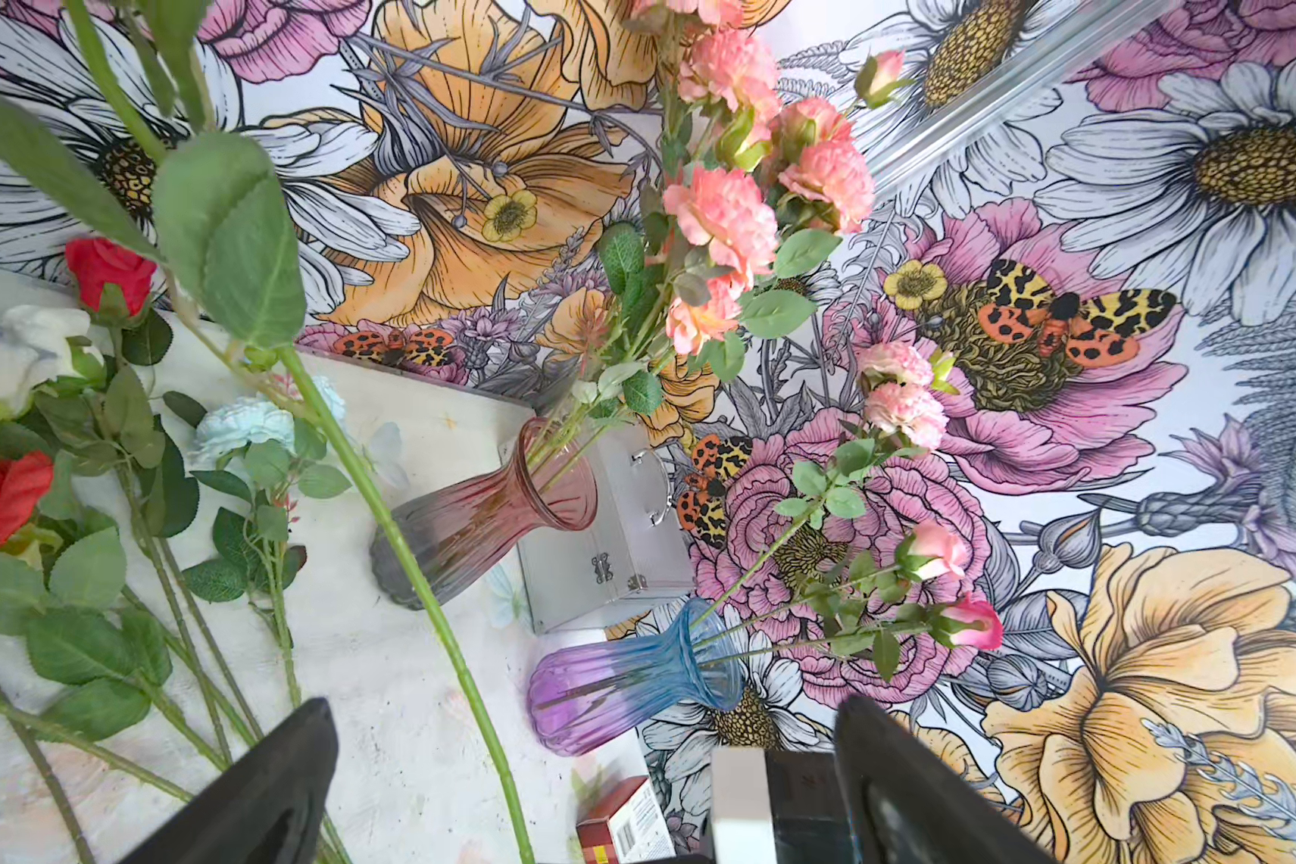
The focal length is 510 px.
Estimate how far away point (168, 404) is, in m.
0.41
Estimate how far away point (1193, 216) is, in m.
0.51
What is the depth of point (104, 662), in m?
0.32
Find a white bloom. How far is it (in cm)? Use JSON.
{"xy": [1196, 187], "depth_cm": 50.8}
